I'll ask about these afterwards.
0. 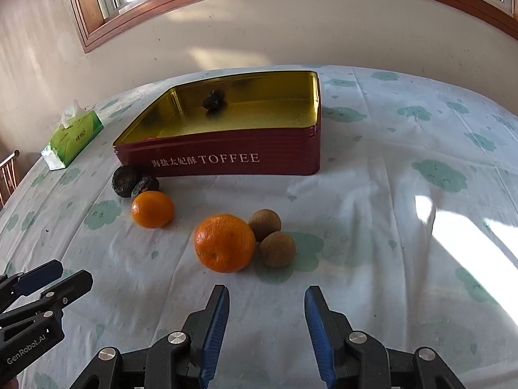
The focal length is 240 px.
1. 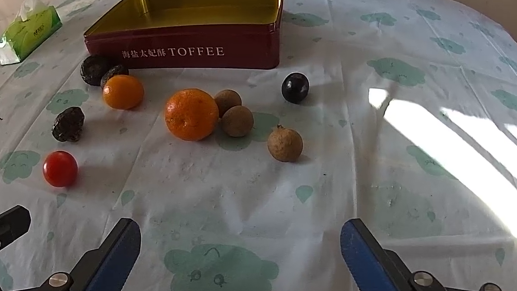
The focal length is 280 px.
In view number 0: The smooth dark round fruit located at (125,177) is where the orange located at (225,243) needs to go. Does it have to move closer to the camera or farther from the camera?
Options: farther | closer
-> farther
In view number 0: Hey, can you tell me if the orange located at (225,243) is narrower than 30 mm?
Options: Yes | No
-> No
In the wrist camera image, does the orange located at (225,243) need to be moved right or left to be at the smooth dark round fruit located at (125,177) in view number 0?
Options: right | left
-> left
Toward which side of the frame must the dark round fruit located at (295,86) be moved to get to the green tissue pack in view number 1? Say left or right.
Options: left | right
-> left
